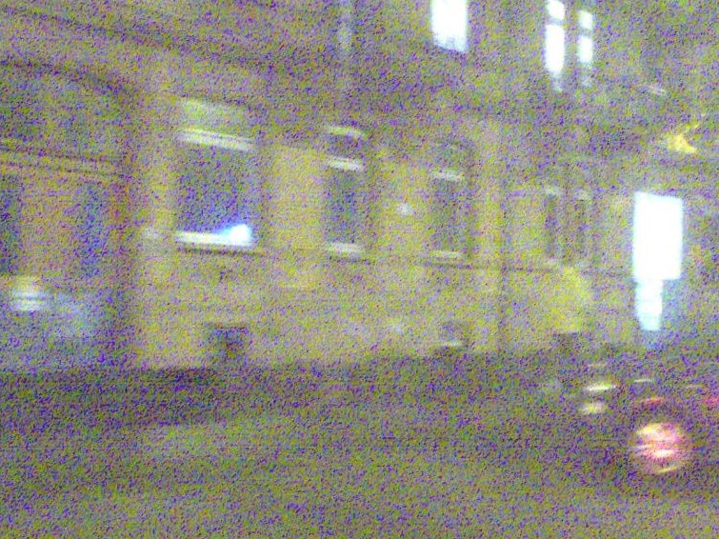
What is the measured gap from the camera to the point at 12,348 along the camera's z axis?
1200cm

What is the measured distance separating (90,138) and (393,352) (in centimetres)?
614

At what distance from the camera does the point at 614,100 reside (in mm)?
19660

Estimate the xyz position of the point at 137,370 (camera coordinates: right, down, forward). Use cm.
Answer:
(-295, 130, 1231)

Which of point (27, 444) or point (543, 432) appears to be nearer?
point (27, 444)

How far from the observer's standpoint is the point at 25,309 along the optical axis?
478 inches

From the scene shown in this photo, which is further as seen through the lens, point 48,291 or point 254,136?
point 254,136

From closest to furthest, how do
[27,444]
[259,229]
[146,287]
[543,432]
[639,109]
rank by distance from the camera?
[27,444], [543,432], [146,287], [259,229], [639,109]

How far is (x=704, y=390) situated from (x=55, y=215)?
8412 mm

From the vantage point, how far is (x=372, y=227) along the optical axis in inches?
650

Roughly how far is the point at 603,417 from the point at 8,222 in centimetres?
782

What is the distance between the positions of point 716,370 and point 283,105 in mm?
8835

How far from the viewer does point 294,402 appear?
10802mm

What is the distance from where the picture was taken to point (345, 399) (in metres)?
10.7

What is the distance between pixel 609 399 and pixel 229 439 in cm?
324

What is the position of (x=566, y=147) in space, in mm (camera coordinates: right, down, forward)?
(4022, -2307, 19209)

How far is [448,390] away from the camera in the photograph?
12.2 metres

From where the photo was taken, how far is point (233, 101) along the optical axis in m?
14.5

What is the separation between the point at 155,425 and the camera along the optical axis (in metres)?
8.60

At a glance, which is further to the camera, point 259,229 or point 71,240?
point 259,229

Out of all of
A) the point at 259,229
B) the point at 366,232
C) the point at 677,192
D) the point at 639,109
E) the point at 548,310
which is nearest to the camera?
the point at 548,310

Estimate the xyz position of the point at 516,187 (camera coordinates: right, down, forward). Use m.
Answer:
(3.06, -1.56, 19.16)

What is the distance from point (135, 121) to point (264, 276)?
121 inches
